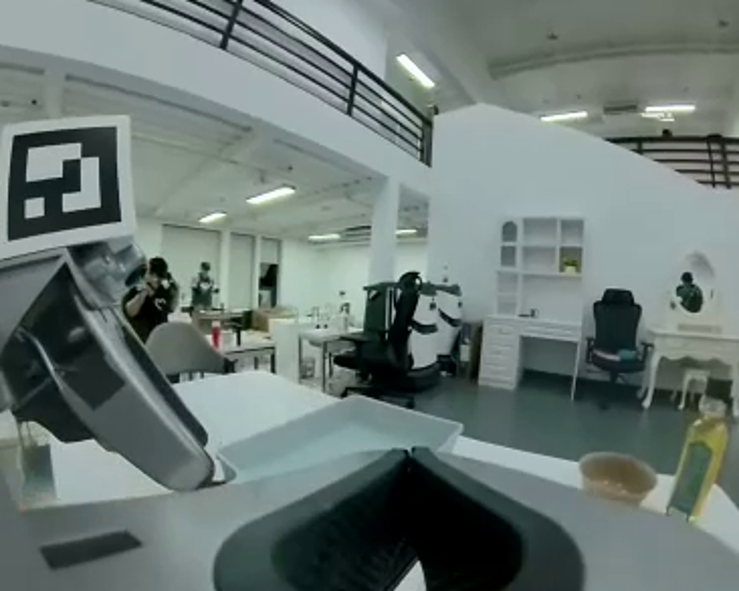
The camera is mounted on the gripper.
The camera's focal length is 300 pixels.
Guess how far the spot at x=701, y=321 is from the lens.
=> I'd say 1881 mm.
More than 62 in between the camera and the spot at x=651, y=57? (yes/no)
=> yes
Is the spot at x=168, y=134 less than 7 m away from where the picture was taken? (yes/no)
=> yes
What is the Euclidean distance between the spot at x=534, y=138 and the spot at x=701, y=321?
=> Straight line: 2709 mm.
